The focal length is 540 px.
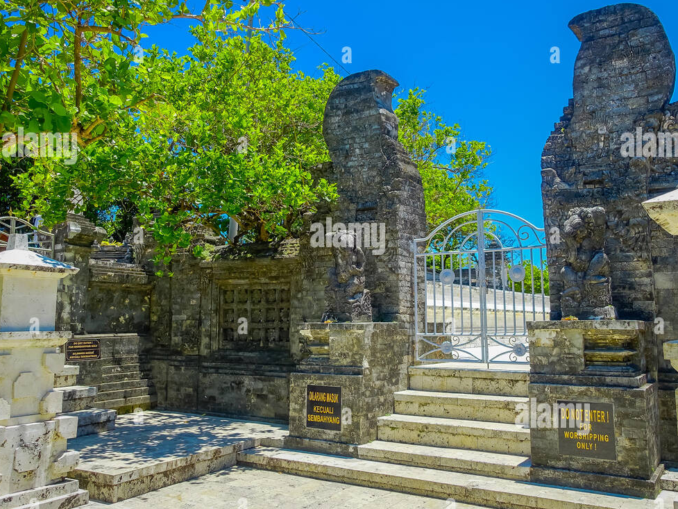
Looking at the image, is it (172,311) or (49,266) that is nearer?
(49,266)

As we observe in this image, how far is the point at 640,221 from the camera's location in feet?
21.6

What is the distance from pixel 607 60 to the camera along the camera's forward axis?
23.3ft

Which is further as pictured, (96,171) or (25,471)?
(96,171)

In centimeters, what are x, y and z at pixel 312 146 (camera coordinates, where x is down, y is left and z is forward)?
(-261, 64, 1313)

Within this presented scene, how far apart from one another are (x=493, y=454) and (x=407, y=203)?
424 cm

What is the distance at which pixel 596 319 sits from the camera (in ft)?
19.7

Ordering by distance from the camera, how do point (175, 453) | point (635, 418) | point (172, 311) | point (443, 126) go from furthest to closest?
point (443, 126), point (172, 311), point (175, 453), point (635, 418)

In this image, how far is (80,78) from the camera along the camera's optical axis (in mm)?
4971

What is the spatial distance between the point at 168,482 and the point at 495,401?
4.41m

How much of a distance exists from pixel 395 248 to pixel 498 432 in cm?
328

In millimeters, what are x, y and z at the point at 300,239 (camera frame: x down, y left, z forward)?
(-275, 709, 9821)

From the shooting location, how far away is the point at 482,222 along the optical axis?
823 cm

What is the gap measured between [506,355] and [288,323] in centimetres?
407

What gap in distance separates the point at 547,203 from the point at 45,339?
6.30 m

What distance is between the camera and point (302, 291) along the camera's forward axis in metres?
9.78

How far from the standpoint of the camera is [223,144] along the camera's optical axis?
1000 cm

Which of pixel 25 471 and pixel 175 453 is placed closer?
pixel 25 471

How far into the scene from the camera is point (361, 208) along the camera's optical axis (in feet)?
30.2

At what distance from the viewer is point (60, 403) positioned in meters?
5.88

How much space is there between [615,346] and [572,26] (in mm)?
4439

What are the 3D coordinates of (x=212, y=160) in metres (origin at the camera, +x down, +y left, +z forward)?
(-1.49, 2.01, 8.57)

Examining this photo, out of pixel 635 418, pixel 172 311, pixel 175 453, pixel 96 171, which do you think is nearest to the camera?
pixel 635 418
